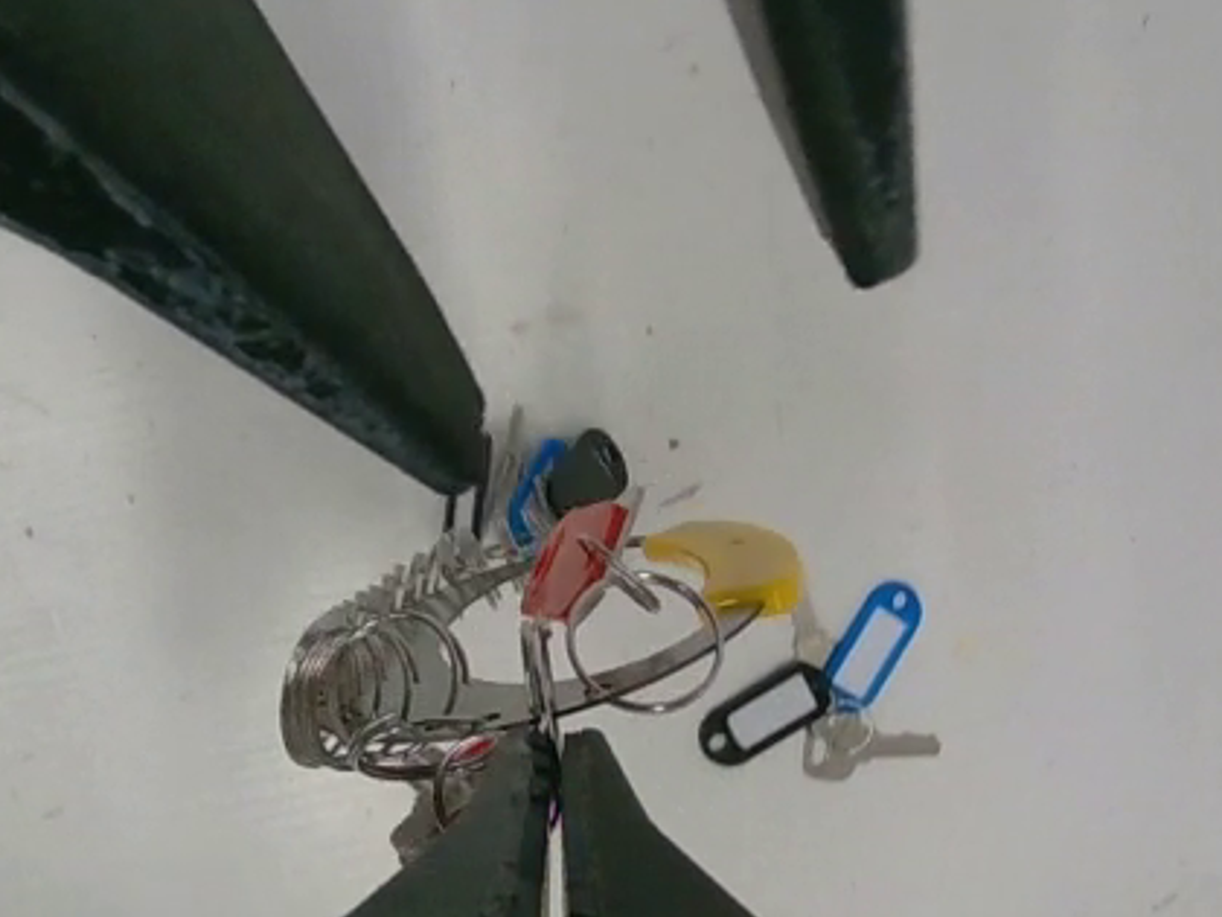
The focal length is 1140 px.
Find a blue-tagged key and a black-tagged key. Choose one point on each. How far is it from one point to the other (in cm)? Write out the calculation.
Blue-tagged key: at (865, 659), depth ~ 38.7 cm
Black-tagged key: at (787, 703), depth ~ 38.0 cm
Offset across the image ~ 3.2 cm
Depth offset = 38.7 - 38.0 = 0.7 cm
Straight-line distance = sqrt(offset across the image**2 + depth offset**2) = sqrt(3.2**2 + 0.7**2) = 3.3 cm
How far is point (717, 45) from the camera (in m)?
0.336
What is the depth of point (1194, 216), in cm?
38.6
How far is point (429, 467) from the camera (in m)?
0.089
